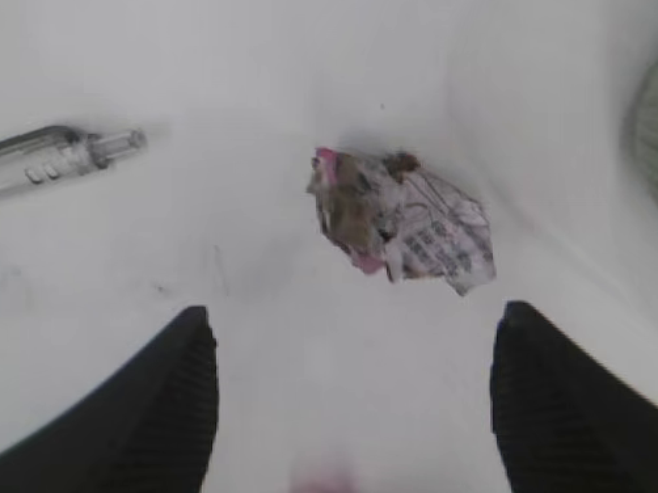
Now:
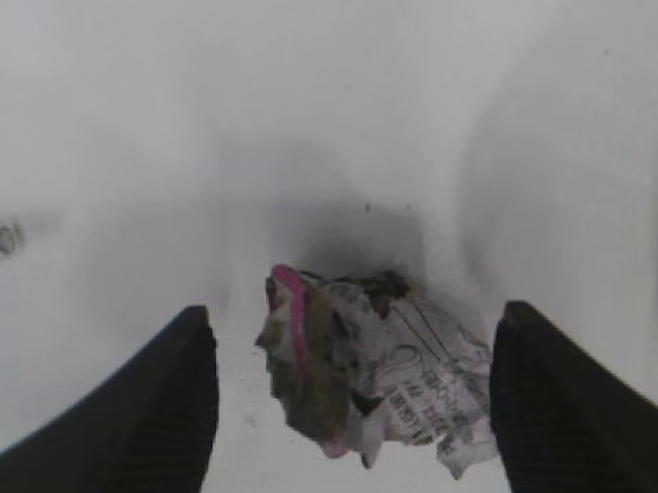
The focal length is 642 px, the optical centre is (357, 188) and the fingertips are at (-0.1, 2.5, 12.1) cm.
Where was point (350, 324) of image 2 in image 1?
[372, 183]
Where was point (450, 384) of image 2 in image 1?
[453, 232]
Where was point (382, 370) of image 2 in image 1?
[401, 221]
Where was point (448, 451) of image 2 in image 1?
[454, 276]
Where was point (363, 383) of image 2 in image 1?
[388, 228]
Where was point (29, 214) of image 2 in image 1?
[149, 122]
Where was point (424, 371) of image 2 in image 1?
[432, 222]
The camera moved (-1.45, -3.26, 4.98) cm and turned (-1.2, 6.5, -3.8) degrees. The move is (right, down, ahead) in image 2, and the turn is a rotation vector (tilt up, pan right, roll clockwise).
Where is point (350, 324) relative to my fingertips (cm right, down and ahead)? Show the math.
Match in image 1: (372, 183)
Lens distortion: small
Without the rotation = (372, 183) rotated by (1.2, -6.5, 3.8) degrees = (300, 168)
Shift in y = 168 - 324 = -156 px
Pixels from centre = 168 - 188 = -20 px
Depth = (focal length * move down - pixels from centre * move ahead) / shift = (642 * (-3.26) - (-20) * 4.98) / (-156) = (-2092.92 - (-99.6)) / (-156) = -1993.32 / (-156) = 12.8 cm
Right of the camera = (x - centre x) * depth / focal length = (350 - 357) * 12.8 / 642 = -0.1 cm
Down from the camera = (y - centre y) * depth / focal length = (324 - 188) * 12.8 / 642 = 2.7 cm
Offset = (right, down, depth) - fingertips = (-0.1, 2.7, 12.8) - (-0.1, 2.5, 12.1) = (0.0, 0.2, 0.7) cm
If I closed now, would that point be between the fingertips? maybe
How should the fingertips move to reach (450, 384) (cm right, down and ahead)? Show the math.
Match in image 1: (453, 232)
Lens distortion: small
Without the rotation = (453, 232) rotated by (1.2, -6.5, 3.8) degrees = (377, 222)
Shift in y = 222 - 384 = -162 px
Pixels from centre = 222 - 188 = 34 px
Depth = (focal length * move down - pixels from centre * move ahead) / shift = (642 * (-3.26) - 34 * 4.98) / (-162) = (-2092.92 - 169.32) / (-162) = -2262.24 / (-162) = 14.0 cm
Right of the camera = (x - centre x) * depth / focal length = (450 - 357) * 14.0 / 642 = 2.0 cm
Down from the camera = (y - centre y) * depth / focal length = (384 - 188) * 14.0 / 642 = 4.3 cm
Offset = (right, down, depth) - fingertips = (2.0, 4.3, 14.0) - (-0.1, 2.5, 12.1) = (2.1, 1.8, 1.9) cm
If I closed now, would that point be between the fingertips? no
